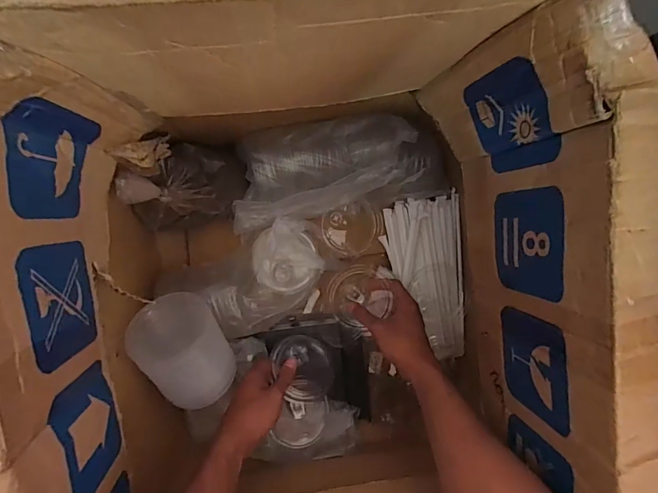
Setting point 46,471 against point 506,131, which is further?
point 506,131

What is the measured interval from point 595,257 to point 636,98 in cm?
9.8

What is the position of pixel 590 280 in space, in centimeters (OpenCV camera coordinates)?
(17.3, 2.3, 25.6)

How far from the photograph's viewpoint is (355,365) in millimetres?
612

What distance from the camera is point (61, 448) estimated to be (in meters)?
0.264

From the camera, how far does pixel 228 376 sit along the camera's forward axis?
18.84 inches

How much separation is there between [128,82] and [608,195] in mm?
334

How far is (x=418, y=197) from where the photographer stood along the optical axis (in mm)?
570

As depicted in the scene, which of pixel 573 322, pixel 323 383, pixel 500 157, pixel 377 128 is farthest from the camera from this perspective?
pixel 323 383

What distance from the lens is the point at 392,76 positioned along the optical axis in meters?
0.344

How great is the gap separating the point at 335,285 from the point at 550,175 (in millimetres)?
340

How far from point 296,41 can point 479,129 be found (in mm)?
194

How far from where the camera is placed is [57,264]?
0.974 feet

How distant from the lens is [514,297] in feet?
1.156

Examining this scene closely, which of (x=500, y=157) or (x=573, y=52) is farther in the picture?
(x=500, y=157)

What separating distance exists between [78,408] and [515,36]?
16.57 inches

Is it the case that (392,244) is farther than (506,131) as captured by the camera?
Yes

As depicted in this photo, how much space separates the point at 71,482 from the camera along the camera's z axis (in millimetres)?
270

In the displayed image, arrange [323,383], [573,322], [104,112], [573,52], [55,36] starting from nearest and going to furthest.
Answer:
[55,36], [573,52], [573,322], [104,112], [323,383]

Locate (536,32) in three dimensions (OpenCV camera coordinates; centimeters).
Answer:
(13.5, -13.9, 25.2)

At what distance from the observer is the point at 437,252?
1.911 feet

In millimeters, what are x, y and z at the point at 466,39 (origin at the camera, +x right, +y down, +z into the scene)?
(103, -156, 292)

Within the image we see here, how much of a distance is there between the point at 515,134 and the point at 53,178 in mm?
364
